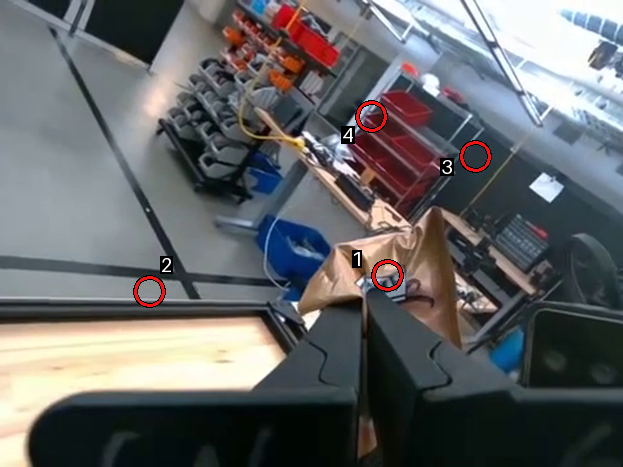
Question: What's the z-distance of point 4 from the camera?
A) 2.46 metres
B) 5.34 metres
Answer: B)

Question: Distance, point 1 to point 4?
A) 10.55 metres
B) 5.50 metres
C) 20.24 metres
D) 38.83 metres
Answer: B)

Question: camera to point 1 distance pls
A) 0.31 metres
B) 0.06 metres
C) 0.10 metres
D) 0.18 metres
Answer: C)

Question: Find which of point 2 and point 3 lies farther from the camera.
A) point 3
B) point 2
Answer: A)

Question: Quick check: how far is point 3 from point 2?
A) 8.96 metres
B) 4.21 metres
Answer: B)

